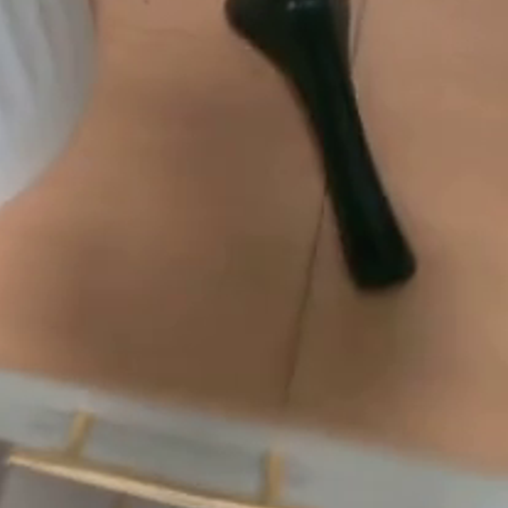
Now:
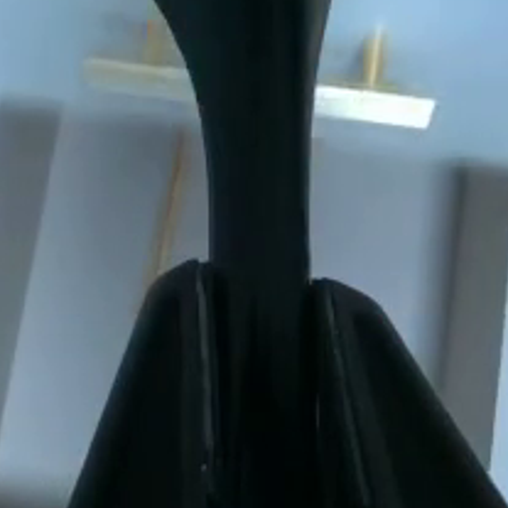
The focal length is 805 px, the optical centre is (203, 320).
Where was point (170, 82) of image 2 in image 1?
[99, 471]
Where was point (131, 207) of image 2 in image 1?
[89, 506]
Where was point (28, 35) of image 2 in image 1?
out of view
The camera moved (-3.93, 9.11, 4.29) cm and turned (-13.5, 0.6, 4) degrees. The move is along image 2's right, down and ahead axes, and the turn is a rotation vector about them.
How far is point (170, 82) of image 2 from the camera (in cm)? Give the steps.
In image 1: (99, 471)
Lens distortion: small
With the camera's turn undone = (99, 471) rotated by (13.5, -0.6, -4) degrees = (96, 287)
Disparity in y = 287 − 82 = 205 px
Pixels from centre = 287 − 320 = -33 px
Depth = (focal length × move down − pixels from centre × move ahead) ÷ disparity = (805 × 9.11 − (-33) × 4.29) ÷ 205 = (7333.55 − (-141.57)) ÷ 205 = 7475.12 ÷ 205 = 36.5 cm
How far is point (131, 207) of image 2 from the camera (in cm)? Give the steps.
In image 1: (89, 506)
Lens distortion: small
With the camera's turn undone = (89, 506) rotated by (13.5, -0.6, -4) degrees = (90, 321)
Disparity in y = 321 − 207 = 114 px
Pixels from centre = 321 − 320 = 1 px
Depth = (focal length × move down − pixels from centre × move ahead) ÷ disparity = (805 × 9.11 − 1 × 4.29) ÷ 114 = (7333.55 − 4.29) ÷ 114 = 7329.26 ÷ 114 = 64.3 cm
